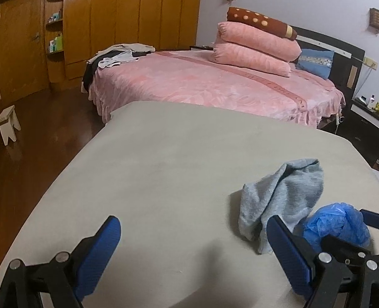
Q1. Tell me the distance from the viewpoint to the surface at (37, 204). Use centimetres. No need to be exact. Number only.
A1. 18

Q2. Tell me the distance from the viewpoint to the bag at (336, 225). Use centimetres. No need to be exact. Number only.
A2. 14

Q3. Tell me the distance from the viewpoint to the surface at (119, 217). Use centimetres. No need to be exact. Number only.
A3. 18

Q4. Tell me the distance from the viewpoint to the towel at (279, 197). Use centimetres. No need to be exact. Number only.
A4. 16

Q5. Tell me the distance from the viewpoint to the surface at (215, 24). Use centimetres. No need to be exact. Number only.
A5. 273

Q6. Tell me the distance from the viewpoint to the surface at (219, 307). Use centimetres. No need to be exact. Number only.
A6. 11

